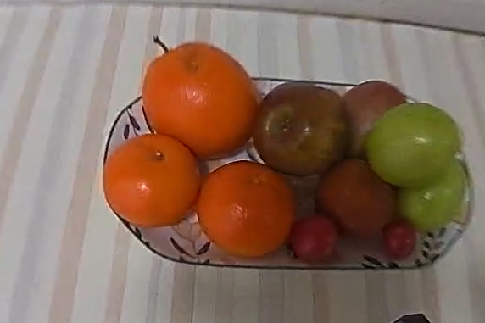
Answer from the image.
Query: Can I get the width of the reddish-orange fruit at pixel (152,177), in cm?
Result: 6.1 centimeters
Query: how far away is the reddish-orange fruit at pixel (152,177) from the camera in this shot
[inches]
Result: 12.8 inches
